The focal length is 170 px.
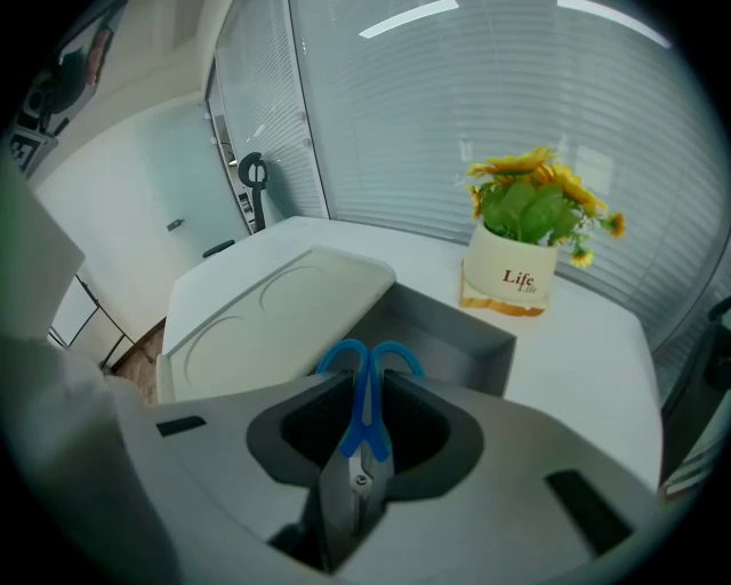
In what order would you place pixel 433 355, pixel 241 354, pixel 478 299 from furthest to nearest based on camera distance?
pixel 478 299 → pixel 433 355 → pixel 241 354

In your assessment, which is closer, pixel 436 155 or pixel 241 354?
pixel 241 354

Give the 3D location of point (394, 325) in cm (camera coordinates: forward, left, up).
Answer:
(19.9, -3.3, -4.1)

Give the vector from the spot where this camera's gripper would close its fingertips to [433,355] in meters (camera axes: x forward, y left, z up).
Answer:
(0.060, -0.076, -0.015)

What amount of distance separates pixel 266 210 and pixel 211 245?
53.45 inches

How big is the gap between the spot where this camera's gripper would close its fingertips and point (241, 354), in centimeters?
9.8

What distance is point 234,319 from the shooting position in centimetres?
15.2

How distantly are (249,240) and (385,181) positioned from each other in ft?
1.811

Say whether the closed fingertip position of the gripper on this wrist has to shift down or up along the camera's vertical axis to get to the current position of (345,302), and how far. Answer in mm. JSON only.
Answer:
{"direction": "up", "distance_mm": 42}

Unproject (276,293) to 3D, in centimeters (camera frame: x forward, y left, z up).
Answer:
(17.5, 9.6, -0.4)

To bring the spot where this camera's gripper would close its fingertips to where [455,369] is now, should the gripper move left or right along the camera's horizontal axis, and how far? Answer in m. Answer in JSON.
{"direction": "right", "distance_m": 0.095}

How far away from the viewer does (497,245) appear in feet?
0.536

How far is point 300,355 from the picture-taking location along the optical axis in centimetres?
11.7

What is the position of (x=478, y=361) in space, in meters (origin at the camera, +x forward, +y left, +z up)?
(0.151, -0.114, -0.073)

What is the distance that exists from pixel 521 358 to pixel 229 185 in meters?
2.608

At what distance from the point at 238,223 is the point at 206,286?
2.014 meters

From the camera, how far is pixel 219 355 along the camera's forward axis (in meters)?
0.121

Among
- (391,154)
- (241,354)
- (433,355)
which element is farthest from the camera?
(391,154)

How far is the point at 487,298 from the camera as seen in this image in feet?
0.642

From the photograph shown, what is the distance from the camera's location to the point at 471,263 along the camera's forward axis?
0.698ft

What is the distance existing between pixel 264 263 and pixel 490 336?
0.488m

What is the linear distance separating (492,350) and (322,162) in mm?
652

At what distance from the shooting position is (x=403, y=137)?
0.308m

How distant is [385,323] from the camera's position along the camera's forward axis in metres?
0.201

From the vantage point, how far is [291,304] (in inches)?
6.25

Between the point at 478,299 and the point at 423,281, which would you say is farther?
the point at 423,281

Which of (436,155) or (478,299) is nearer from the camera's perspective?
(478,299)
